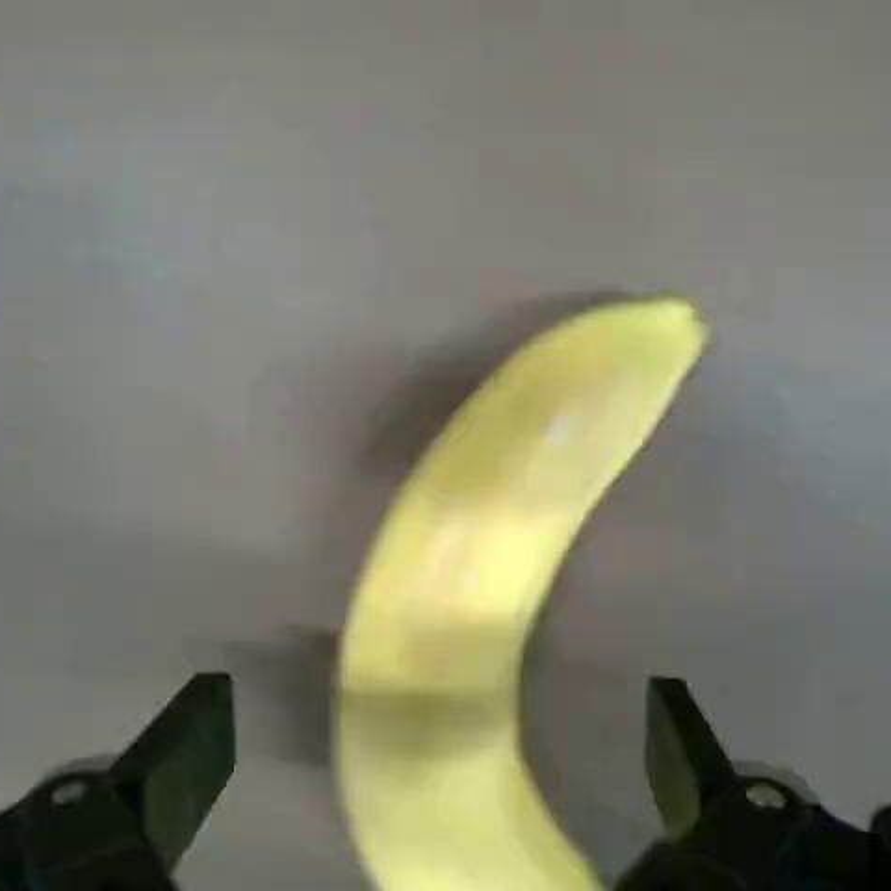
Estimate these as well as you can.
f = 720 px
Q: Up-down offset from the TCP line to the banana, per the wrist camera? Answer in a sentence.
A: Measured in the wrist cam image, the banana's vertical distance from the end effector's aim line is 3.3 cm down.
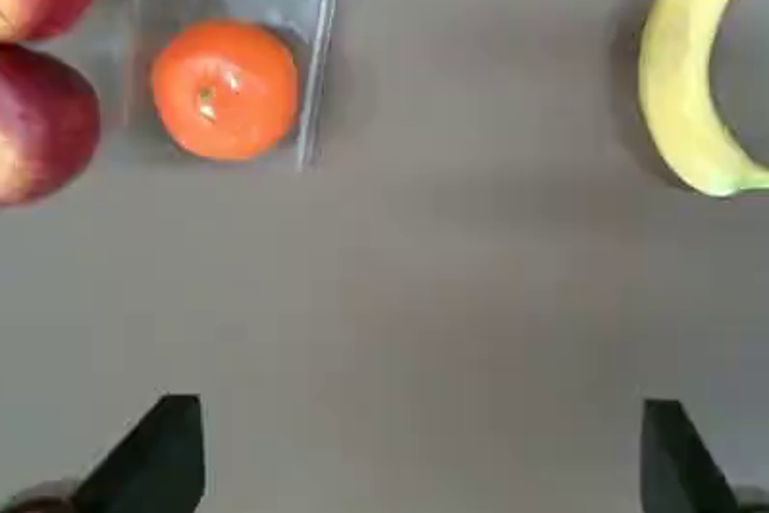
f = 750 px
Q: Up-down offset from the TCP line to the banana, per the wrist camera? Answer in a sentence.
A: Measured in the wrist cam image, the banana's vertical distance from the end effector's aim line is 2.5 cm up.
